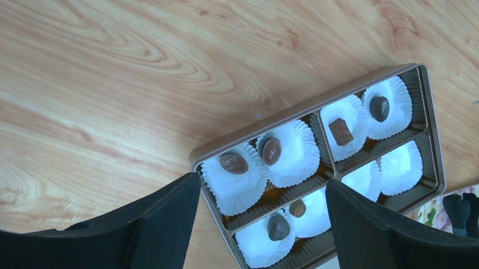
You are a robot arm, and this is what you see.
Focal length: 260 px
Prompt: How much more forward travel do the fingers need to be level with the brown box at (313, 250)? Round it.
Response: 5 cm

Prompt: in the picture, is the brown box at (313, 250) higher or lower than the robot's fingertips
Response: lower

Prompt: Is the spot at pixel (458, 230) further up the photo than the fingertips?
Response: no

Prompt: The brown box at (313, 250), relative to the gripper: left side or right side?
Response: right

